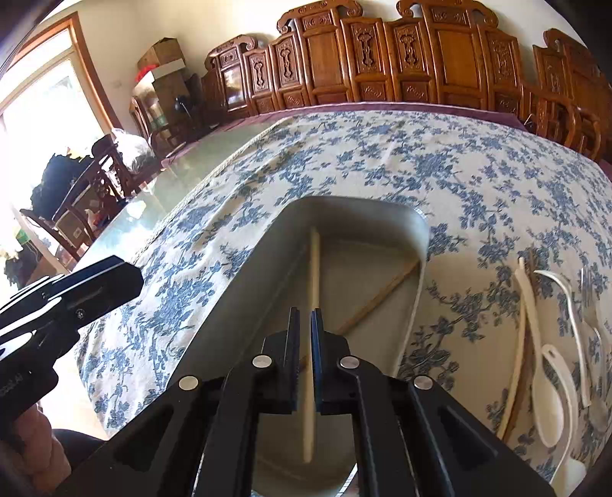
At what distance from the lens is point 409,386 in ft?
0.21

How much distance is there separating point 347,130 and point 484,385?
19.20 inches

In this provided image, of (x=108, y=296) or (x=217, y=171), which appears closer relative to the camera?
(x=108, y=296)

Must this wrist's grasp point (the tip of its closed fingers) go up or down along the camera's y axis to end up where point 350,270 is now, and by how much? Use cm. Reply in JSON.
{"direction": "up", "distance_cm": 2.5}

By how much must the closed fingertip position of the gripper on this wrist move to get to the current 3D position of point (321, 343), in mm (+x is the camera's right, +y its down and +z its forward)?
(6, -2, -38)

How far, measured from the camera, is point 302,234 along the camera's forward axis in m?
0.22

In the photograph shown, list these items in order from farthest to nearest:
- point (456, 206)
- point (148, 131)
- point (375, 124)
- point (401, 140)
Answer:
point (148, 131) → point (375, 124) → point (401, 140) → point (456, 206)

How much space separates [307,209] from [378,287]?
9.2 cm

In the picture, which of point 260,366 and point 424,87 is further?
point 424,87

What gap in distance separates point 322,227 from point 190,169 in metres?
0.52

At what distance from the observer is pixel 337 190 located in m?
0.29

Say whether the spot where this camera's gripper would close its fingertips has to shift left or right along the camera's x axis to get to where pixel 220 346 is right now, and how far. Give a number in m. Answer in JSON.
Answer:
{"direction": "left", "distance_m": 0.062}

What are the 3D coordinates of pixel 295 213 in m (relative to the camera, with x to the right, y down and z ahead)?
(-0.008, -0.039, 0.207)

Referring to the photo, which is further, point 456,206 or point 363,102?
point 363,102

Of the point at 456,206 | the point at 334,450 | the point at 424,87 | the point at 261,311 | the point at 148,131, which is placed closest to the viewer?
the point at 334,450

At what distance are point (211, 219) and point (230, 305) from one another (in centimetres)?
20.2

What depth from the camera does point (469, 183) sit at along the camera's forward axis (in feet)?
0.79

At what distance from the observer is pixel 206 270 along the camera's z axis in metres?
0.26

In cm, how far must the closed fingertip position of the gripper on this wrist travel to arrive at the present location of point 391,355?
7.1

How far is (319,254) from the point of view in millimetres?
225

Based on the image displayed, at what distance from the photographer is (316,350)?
8.7cm

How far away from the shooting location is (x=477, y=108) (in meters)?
0.71

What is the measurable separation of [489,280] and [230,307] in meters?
0.21

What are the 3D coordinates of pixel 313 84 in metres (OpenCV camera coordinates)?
(0.048, -0.977, 1.062)

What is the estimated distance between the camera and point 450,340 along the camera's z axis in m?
0.14

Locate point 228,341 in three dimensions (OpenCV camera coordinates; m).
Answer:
(-0.057, 0.063, 0.163)

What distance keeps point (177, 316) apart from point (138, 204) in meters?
0.50
